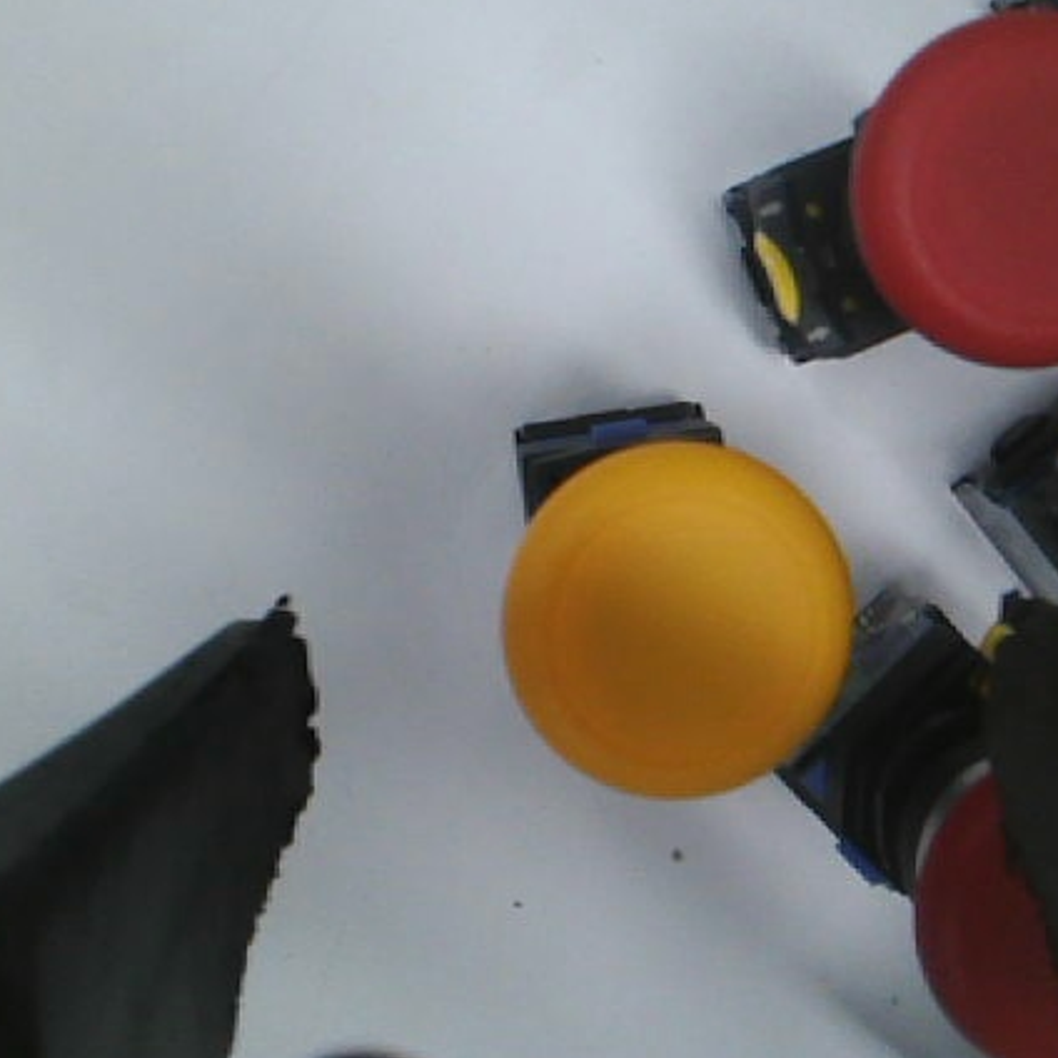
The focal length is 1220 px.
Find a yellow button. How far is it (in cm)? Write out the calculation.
Position in the image: (677, 605)
Edges: (678, 442), (678, 794)
Apparent size = 794 - 442 = 352 px
Physical size ~ 3.8 cm
Distance = focal length * physical size / apparent size = 1220 * 3.8 / 352 = 13.2 cm
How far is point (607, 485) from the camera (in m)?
0.131
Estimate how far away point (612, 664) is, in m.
0.130
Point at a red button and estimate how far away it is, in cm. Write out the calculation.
Position in the image: (1026, 155)
Edges: (1024, 13), (1024, 365)
Apparent size = 365 - 13 = 352 px
Physical size ~ 3.8 cm
Distance = focal length * physical size / apparent size = 1220 * 3.8 / 352 = 13.2 cm
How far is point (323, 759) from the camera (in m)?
0.202
